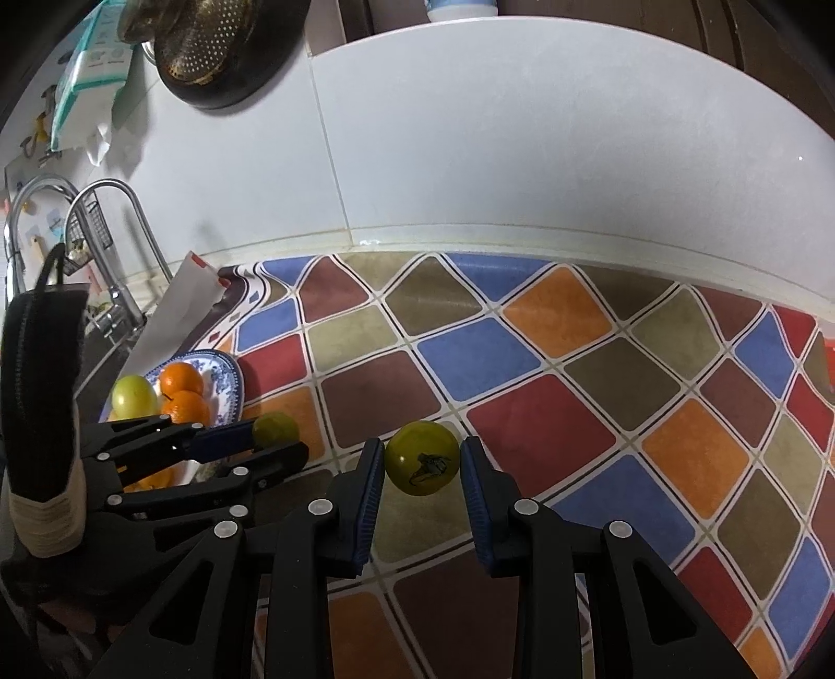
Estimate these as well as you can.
To hold on to the orange at (x=178, y=375) for as long as possible while panning, which way should the camera go, left or right? -> left
If the image is turned a quarter turn clockwise, does the orange at (x=178, y=375) end up lower or higher than the large yellow-green fruit at (x=421, y=456)? -> higher
Would the orange at (x=178, y=375) need a longer hook than the large yellow-green fruit at (x=421, y=456) to pull it in to the camera? -> yes
